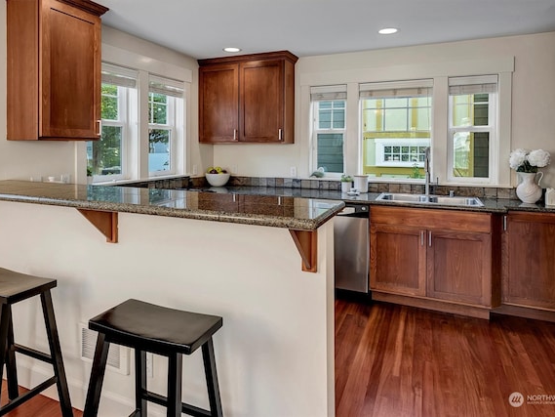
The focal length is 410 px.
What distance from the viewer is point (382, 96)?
4.05 metres

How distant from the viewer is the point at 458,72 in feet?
12.2

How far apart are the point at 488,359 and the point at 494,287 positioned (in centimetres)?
79

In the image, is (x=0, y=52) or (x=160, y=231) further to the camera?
(x=0, y=52)

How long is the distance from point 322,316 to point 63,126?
6.72 ft

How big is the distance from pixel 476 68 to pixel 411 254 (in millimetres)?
1763

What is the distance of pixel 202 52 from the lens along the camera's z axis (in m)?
4.06

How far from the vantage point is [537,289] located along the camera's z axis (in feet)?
10.6

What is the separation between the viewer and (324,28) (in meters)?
3.34

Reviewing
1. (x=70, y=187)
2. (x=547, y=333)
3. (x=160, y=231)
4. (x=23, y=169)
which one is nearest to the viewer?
(x=160, y=231)

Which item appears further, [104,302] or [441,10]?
[441,10]

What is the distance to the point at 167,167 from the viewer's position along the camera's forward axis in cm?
419

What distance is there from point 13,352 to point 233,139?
2.87 metres

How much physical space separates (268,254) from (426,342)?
1807mm

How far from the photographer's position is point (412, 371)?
97.6 inches

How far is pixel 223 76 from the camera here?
14.2ft

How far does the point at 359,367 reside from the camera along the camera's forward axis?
2.52 metres

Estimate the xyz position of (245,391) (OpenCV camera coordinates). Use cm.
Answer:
(-14, 77, 173)

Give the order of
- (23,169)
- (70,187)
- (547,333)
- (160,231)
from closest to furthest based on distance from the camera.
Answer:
(160,231) → (70,187) → (23,169) → (547,333)

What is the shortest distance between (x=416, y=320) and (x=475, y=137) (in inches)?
71.8

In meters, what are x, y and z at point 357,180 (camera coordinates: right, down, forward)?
(0.78, -0.28, 4.02)

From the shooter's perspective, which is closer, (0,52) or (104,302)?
(104,302)

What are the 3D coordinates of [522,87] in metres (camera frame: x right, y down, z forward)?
(2.11, -1.04, 3.57)
